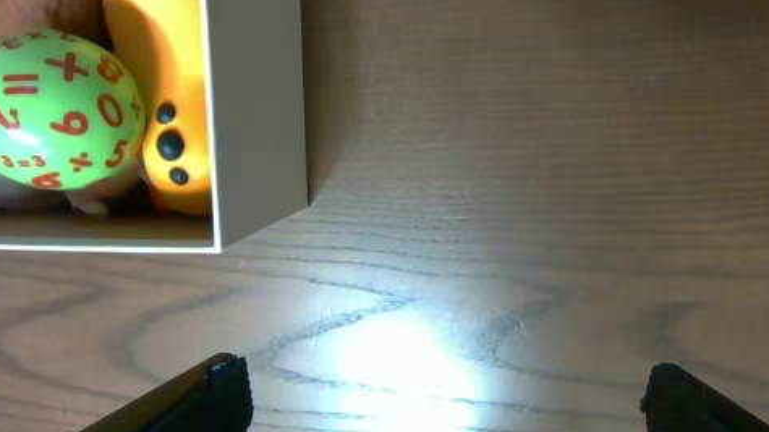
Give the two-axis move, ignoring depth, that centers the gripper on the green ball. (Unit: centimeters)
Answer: 15.0 left and 2.5 up
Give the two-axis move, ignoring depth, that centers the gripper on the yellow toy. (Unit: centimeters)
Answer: 13.2 left and 5.9 up
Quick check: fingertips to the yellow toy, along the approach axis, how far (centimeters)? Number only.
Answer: 17.7
